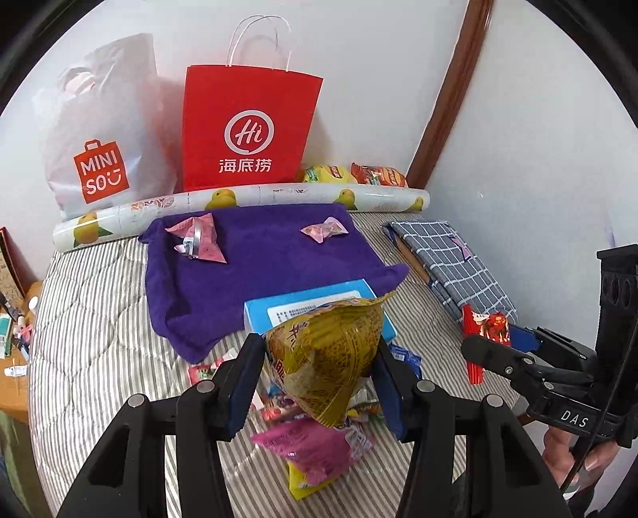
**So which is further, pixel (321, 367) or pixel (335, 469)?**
pixel (335, 469)

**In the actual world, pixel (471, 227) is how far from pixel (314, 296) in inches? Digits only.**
24.4

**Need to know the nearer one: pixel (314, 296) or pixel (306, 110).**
pixel (314, 296)

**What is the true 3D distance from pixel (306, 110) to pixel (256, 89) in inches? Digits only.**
4.0

